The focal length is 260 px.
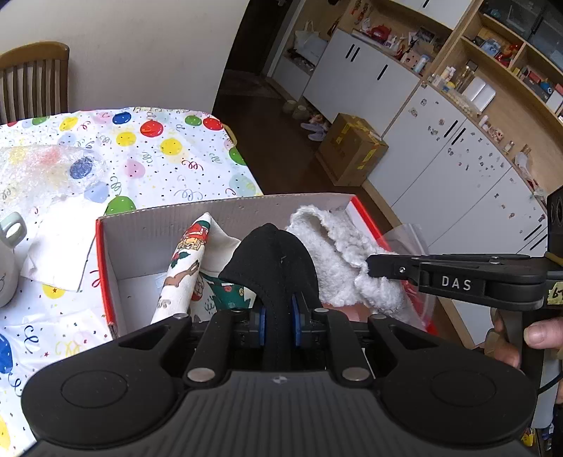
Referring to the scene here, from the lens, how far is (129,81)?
0.854 metres

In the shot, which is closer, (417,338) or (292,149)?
(417,338)

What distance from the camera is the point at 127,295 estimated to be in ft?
0.767

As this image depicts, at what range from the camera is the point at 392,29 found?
5.248 ft

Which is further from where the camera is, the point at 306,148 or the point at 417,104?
the point at 306,148

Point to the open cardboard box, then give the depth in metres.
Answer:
(225, 214), 0.237 metres

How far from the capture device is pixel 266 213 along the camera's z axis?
26.2cm

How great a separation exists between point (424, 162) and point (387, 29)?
1.346 metres

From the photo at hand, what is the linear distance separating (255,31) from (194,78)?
1806 millimetres

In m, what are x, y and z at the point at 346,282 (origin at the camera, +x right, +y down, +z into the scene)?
(0.054, 0.039, 0.200)

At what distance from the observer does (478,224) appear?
123.7 centimetres

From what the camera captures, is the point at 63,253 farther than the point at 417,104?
No

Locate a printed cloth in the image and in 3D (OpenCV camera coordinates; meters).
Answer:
(183, 267), at (-0.065, 0.023, 0.170)

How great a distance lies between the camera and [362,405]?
4.6cm

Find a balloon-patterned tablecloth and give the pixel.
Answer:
[158,155]

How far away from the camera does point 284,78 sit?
8.012 ft

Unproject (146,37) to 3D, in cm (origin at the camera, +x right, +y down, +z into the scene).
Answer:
(-52.7, -78.2, 72.7)

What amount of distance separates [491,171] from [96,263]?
1.702 metres

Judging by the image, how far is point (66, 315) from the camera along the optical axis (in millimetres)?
192

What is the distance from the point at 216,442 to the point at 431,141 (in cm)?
178.5
